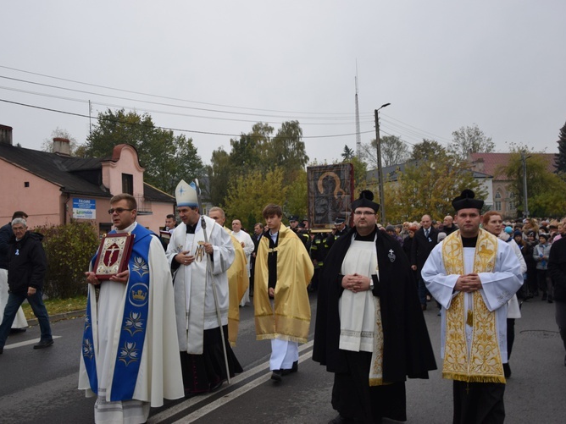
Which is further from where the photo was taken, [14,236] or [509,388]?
[14,236]

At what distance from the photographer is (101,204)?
3038 centimetres

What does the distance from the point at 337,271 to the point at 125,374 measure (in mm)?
2058

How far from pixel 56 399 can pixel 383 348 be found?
3.61 m

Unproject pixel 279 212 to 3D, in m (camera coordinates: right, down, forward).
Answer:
(-0.05, 0.01, 7.12)

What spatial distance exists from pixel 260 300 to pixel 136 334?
2313 mm

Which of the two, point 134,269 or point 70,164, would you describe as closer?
point 134,269

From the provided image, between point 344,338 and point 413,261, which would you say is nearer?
point 344,338

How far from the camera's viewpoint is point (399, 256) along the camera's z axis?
15.6 feet

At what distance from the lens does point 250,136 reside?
6275 centimetres

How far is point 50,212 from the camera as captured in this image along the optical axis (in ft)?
91.3

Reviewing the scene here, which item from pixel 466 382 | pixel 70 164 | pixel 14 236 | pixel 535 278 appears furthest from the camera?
pixel 70 164

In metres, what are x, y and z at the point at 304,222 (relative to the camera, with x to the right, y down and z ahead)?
(0.67, 0.31, 16.89)

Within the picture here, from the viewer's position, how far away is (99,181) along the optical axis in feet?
105

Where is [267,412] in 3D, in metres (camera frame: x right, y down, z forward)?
(-0.15, 1.92, 5.23)

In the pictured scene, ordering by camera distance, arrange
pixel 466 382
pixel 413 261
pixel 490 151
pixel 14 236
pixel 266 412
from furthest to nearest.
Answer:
pixel 490 151, pixel 413 261, pixel 14 236, pixel 266 412, pixel 466 382

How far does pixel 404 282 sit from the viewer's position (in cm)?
466

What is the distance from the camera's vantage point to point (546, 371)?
22.5 feet

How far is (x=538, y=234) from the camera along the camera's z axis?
1590cm

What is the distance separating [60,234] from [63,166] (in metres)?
21.1

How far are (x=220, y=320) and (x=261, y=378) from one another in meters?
0.94

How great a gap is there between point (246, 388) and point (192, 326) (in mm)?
928

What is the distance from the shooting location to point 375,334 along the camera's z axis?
4665 millimetres
